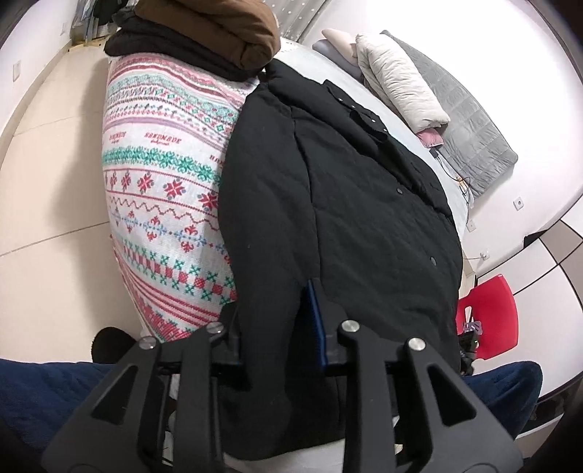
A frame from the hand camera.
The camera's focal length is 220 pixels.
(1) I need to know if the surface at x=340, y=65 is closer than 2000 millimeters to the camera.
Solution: yes
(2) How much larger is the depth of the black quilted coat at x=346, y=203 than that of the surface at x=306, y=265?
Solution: ~73 millimeters
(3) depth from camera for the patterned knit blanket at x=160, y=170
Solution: ~142 millimeters
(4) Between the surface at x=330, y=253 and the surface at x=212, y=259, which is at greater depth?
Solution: the surface at x=330, y=253
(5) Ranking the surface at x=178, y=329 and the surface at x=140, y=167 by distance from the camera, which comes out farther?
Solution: the surface at x=140, y=167
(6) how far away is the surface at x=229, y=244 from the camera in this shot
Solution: ~123 millimeters
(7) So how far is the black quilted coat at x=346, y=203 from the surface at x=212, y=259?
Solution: ~143 millimeters
